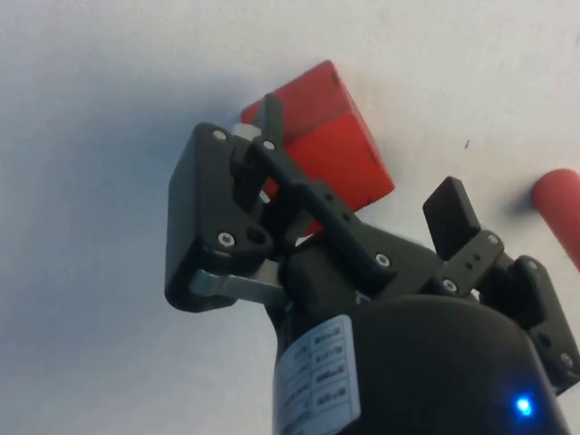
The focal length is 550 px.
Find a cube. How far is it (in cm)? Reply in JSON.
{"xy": [335, 146], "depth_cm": 22.5}
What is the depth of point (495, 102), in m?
0.281
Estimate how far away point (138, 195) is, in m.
0.293
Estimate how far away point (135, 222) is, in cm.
30.4
